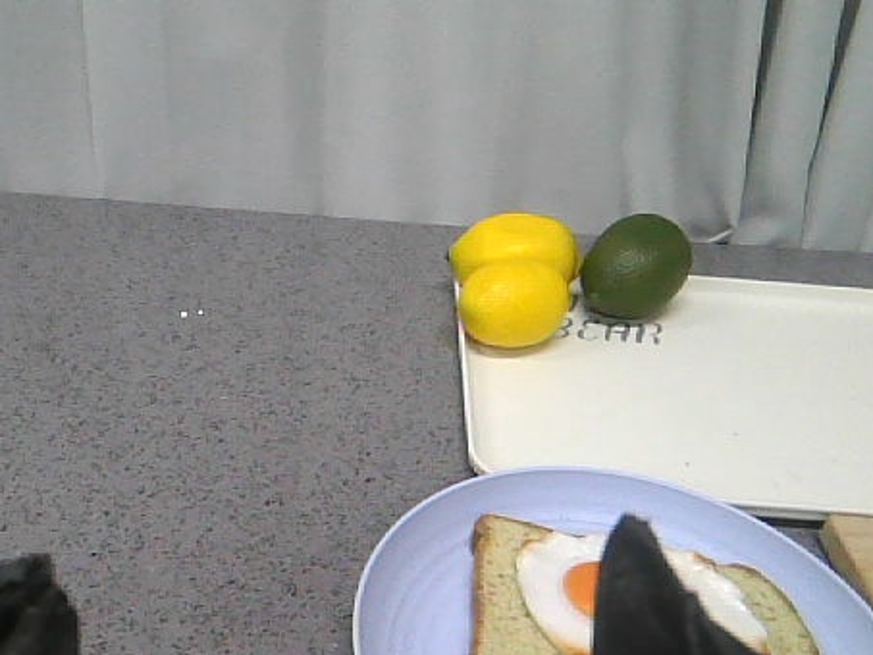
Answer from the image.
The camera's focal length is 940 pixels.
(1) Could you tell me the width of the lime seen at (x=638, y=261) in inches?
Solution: 3.0 in
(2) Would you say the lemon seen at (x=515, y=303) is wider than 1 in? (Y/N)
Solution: Y
